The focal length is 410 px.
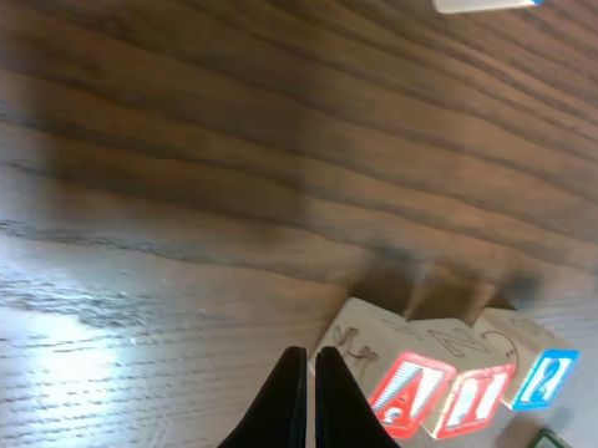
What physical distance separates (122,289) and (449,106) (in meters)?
0.110

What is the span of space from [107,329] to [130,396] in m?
0.025

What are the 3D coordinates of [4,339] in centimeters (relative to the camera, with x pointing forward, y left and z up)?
(9.8, 7.1, -2.8)

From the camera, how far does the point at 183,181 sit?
102mm

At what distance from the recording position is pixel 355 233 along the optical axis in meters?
0.131

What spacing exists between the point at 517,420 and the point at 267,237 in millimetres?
216

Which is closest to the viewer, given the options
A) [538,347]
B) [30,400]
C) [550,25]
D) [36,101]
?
[36,101]

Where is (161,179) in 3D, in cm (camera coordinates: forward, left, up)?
(9.9, 3.4, 1.1)

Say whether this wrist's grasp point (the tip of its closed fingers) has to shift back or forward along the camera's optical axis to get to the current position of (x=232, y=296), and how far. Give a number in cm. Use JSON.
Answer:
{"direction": "forward", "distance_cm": 2.5}

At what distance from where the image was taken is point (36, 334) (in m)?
0.101

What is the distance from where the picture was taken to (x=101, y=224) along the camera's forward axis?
0.098m

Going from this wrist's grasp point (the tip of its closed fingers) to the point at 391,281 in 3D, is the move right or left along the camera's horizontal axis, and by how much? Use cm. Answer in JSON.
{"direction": "right", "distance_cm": 3.3}

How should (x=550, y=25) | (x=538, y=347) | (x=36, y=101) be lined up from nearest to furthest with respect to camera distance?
(x=36, y=101) → (x=550, y=25) → (x=538, y=347)

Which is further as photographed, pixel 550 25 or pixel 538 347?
pixel 538 347

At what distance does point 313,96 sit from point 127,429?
0.369ft

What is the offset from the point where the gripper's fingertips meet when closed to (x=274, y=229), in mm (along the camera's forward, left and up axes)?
(23, 8, 32)

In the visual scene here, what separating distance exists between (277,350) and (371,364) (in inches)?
1.28

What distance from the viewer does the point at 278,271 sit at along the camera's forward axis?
0.124 metres

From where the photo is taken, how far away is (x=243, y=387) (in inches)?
5.36

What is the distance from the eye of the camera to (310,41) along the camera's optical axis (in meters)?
0.102

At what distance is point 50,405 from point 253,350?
2.26 inches

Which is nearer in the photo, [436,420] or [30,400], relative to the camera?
[30,400]

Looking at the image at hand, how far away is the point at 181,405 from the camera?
0.419 ft

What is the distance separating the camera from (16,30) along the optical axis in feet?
0.255

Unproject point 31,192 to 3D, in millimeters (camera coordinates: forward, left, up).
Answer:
(89, 58, 7)

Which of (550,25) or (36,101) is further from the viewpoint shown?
(550,25)

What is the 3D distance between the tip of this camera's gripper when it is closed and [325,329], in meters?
0.047
